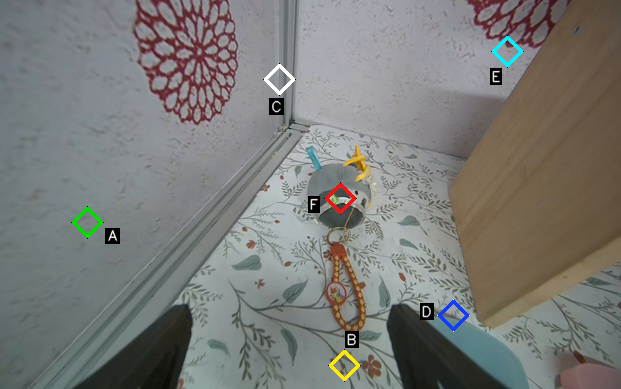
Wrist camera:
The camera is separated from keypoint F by 27.4 centimeters.
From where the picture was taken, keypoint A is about 21.3 centimeters away.
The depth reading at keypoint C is 42.6 centimeters.
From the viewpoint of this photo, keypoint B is 18.8 centimeters away.
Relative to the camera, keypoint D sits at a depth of 22.1 centimeters.
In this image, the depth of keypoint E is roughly 35.1 centimeters.
